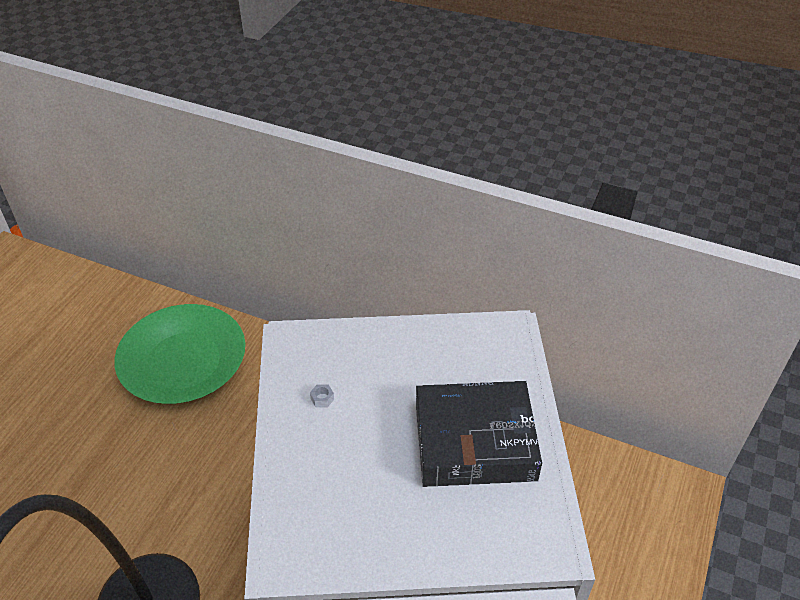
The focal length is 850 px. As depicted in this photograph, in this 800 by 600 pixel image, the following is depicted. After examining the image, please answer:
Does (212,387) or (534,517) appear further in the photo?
(212,387)

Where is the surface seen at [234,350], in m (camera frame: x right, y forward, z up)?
(-0.233, 1.199, -0.071)

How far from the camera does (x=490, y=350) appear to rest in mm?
694

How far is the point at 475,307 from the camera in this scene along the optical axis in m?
1.117

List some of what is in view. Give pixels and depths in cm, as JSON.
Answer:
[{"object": "plate", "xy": [179, 353], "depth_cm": 121.0}]

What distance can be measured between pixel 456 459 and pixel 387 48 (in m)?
3.187

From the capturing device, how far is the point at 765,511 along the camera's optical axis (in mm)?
2089

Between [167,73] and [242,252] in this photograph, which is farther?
[167,73]

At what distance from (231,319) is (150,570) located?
382 millimetres

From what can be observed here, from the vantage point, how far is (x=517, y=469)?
59.7cm

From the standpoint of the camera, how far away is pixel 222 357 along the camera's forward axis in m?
1.202

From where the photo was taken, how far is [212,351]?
121.2 cm

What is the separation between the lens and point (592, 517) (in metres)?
1.038

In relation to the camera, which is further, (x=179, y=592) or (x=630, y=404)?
(x=630, y=404)

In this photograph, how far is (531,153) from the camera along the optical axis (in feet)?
10.071

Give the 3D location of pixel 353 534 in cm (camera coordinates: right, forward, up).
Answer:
(-3.2, 58.3, -16.1)

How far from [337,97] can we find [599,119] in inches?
39.68

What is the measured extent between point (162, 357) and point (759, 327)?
0.782 m
